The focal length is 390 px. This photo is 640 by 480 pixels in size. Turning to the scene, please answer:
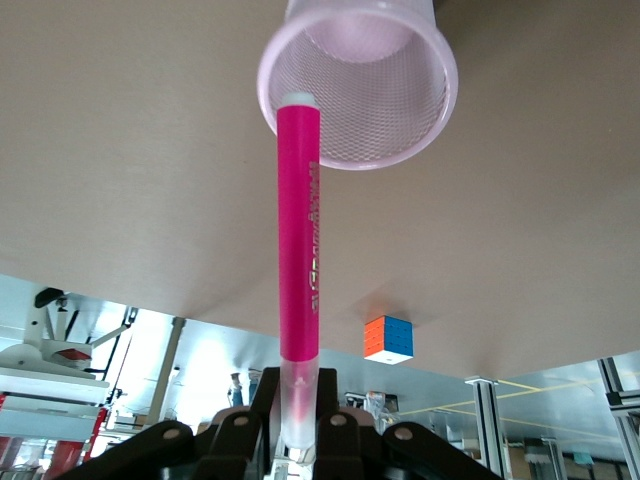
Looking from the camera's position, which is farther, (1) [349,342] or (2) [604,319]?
(1) [349,342]

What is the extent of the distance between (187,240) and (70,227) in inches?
5.62

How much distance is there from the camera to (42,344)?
68.17 inches

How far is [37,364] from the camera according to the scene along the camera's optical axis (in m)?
1.687

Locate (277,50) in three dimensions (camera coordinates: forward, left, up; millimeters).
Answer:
(147, 17, 74)

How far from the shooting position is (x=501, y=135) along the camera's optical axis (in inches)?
12.25

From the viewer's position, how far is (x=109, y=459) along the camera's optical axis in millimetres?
98

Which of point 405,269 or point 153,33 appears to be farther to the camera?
point 405,269

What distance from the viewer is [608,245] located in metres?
0.441

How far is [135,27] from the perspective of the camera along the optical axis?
9.88 inches

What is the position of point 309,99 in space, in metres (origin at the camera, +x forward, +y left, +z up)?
(0.124, 0.004, 0.046)

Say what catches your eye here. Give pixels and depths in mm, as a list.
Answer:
- pink marker [299, 230]: 129 mm
- colour cube [388, 338]: 643 mm
- pale pink cup [400, 120]: 223 mm

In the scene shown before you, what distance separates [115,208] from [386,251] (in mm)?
319

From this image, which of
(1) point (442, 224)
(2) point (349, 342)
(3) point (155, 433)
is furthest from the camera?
(2) point (349, 342)

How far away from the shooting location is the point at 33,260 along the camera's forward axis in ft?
1.833

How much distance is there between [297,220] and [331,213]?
0.957 ft

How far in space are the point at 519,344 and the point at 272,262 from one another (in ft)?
1.799

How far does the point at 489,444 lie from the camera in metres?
1.003
